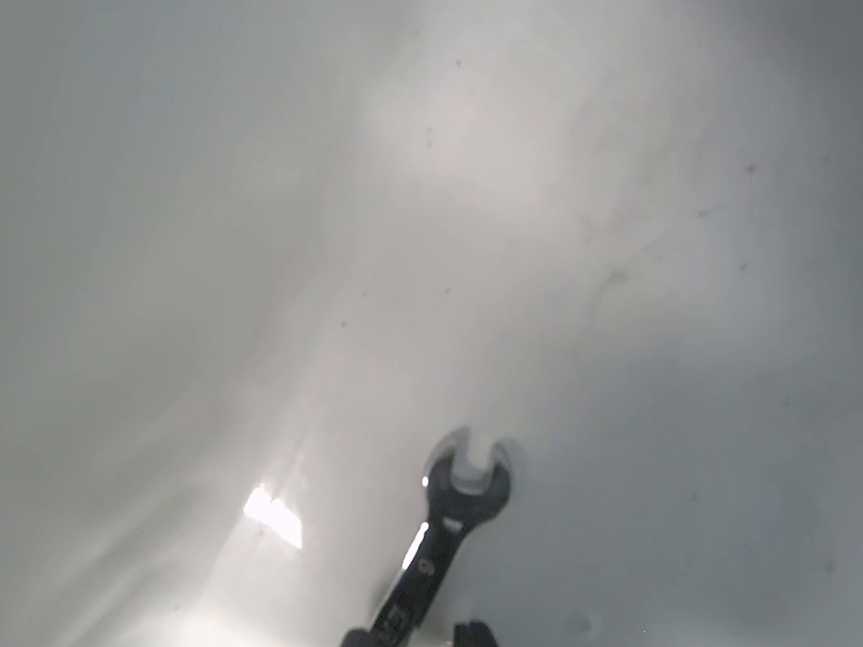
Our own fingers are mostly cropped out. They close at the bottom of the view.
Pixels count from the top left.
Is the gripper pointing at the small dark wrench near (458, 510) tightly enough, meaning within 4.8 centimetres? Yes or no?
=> yes
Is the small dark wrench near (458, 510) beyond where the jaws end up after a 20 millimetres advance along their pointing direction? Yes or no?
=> no
